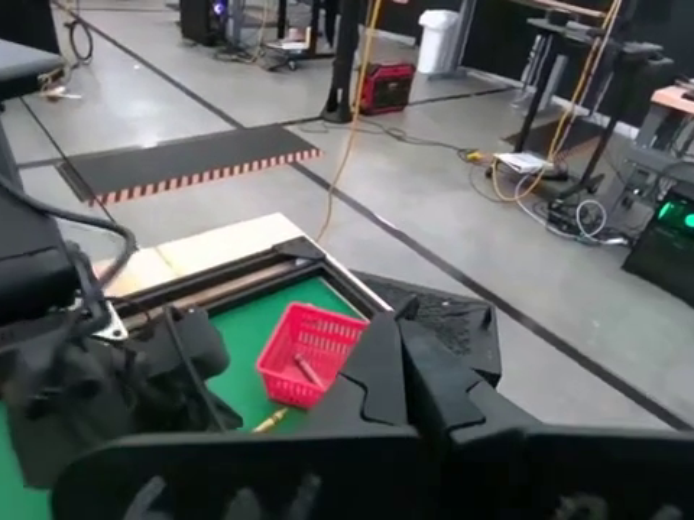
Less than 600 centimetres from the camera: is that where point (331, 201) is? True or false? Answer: true
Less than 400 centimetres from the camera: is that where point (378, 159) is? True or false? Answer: true
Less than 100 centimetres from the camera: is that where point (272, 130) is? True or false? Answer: false
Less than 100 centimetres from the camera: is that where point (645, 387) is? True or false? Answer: false
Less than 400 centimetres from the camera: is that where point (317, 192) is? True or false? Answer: true
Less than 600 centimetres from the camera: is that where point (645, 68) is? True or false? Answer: true
